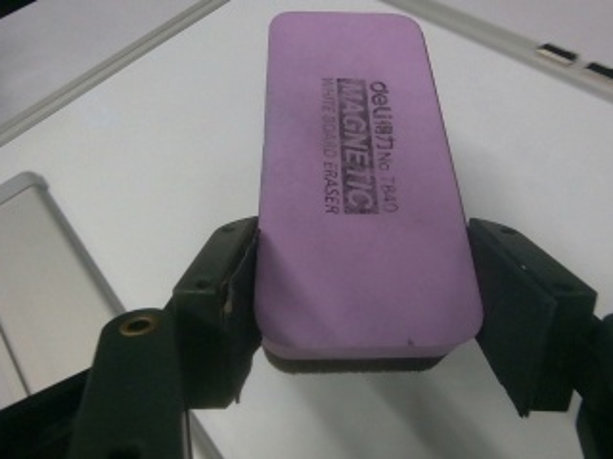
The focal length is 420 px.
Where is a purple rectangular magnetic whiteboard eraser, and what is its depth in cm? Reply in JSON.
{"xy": [368, 295], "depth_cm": 8.6}
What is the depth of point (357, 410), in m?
0.150
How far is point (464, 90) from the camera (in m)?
0.219
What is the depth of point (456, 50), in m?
0.235
